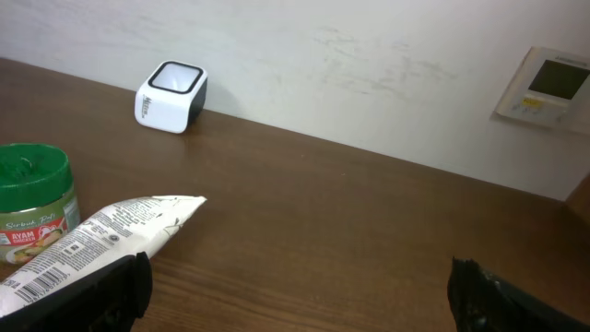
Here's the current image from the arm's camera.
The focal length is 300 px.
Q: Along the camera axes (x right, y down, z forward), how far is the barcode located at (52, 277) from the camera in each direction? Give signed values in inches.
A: (-6.5, 3.0, 8.0)
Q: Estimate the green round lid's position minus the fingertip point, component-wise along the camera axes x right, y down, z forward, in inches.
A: (-7.9, -1.1, 5.4)
